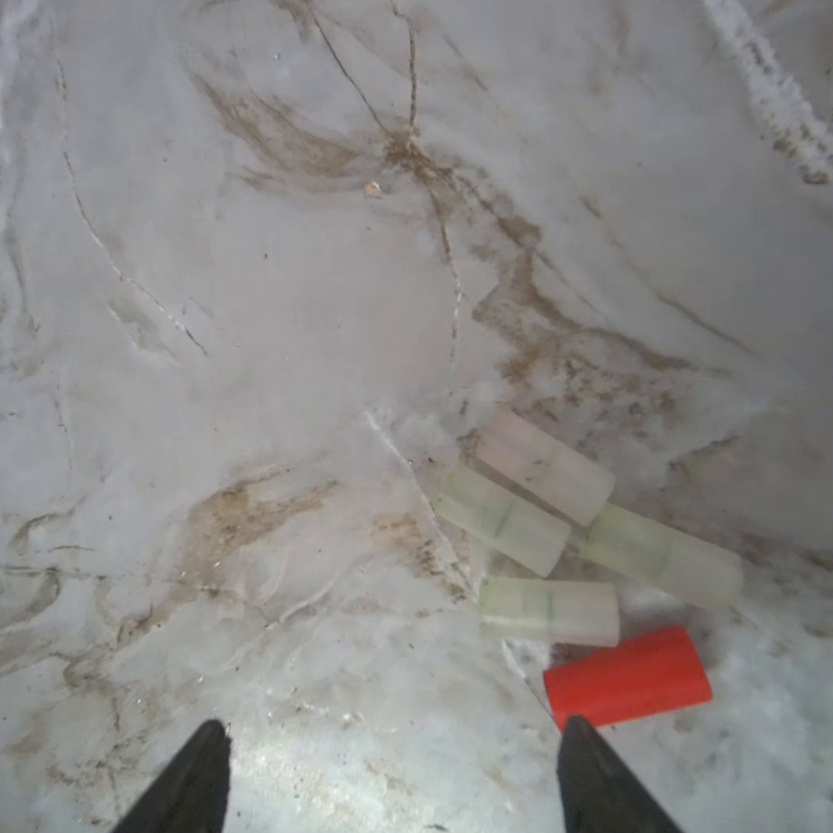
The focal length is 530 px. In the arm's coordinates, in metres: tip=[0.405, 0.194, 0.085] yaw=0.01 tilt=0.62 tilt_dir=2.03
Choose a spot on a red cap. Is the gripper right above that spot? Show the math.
Red cap: pixel (626, 679)
Spot straight below the gripper: (454, 643)
Offset right in the picture ≈ 0.046 m
Offset up in the picture ≈ -0.002 m
Picture right, in the arm's axes = (cos(yaw), sin(yaw)) = (cos(0.01), sin(0.01)) = (1.000, 0.010)
Picture up, in the arm's axes = (-sin(yaw), cos(yaw)) = (-0.010, 1.000)
Move = offset right × picture right + offset up × picture up = 0.046 × (1.000, 0.010) + (-0.002) × (-0.010, 1.000) = (0.046, -0.002) m
Goal = tip + move = (0.405, 0.194) + (0.046, -0.002) = (0.451, 0.192) m
Distance to move = √(0.046² + (-0.002)²) = 0.046 m
Lined up (within 0.02 m)? 0.046 ≥ 0.02, so no
